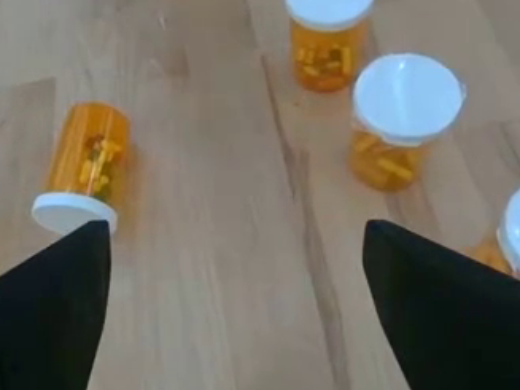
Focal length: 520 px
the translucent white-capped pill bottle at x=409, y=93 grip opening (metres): 0.039
